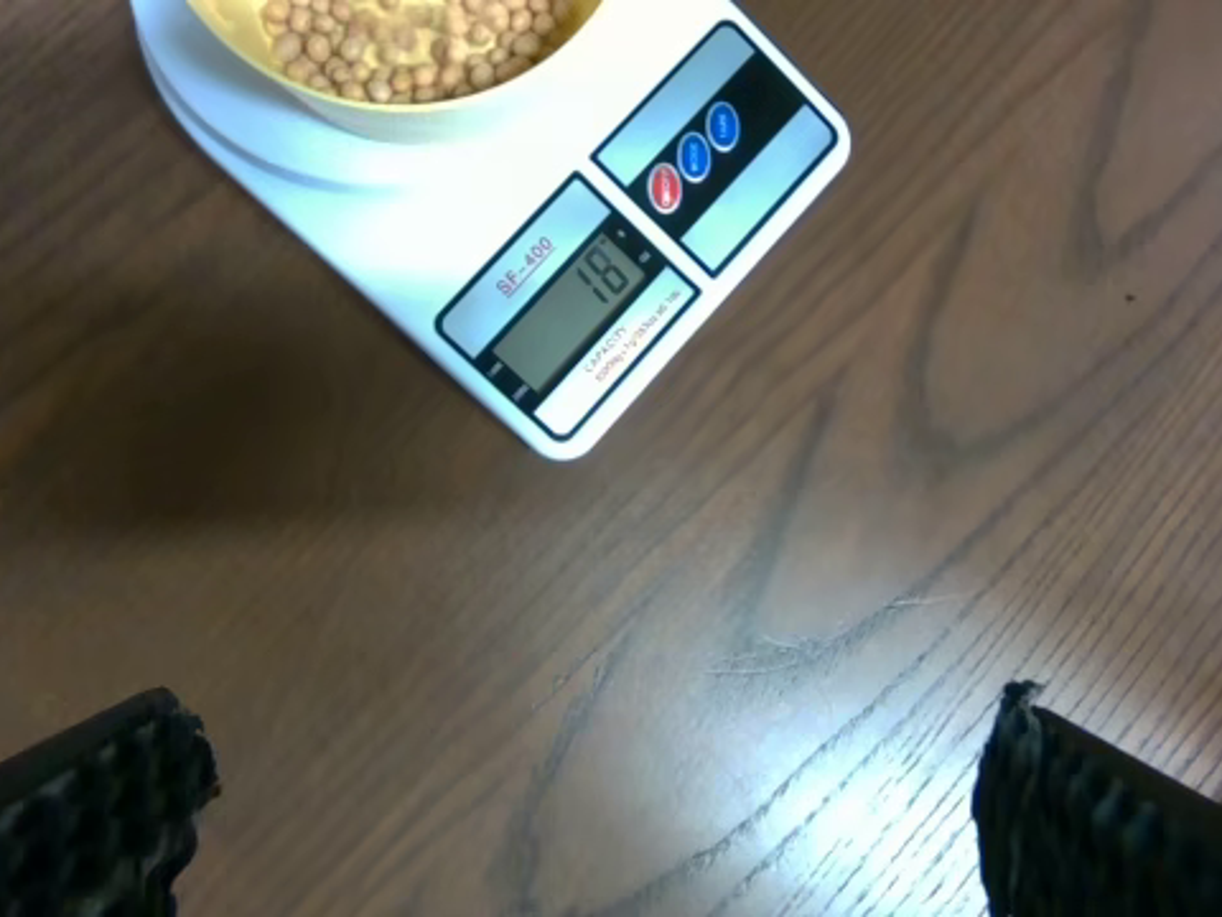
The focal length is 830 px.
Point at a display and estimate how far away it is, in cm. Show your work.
Pixel: (546, 342)
Edge pixels: (515, 374), (625, 254)
Span in pixels = sqrt((625 - 515)^2 + (374 - 254)^2) = 163 px
Physical span: about 5.2 cm
Distance = focal length * physical span / span in pixels = 830 * 5.2 / 163 = 26.5 cm
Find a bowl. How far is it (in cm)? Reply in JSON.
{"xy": [426, 123], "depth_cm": 22.3}
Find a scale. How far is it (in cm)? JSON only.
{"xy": [551, 240], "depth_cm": 26.0}
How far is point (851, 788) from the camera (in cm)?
27.3
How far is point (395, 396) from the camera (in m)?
0.272
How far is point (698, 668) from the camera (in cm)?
27.2
